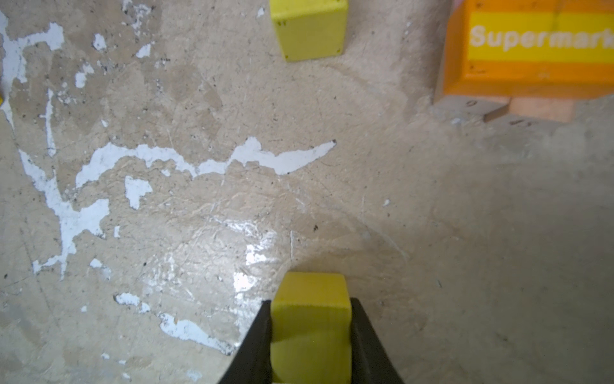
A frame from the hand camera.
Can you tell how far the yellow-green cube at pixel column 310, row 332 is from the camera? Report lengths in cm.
Approximately 7.8 centimetres.
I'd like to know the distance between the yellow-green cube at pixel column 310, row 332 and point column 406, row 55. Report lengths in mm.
Roughly 122 millimetres in a straight line.
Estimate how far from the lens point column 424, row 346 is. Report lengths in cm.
It's 10.6 centimetres away.
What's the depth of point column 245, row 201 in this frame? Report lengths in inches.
Somewhere near 4.4 inches.
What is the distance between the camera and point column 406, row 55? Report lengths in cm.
10.4 centimetres.
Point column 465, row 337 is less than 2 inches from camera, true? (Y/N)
N
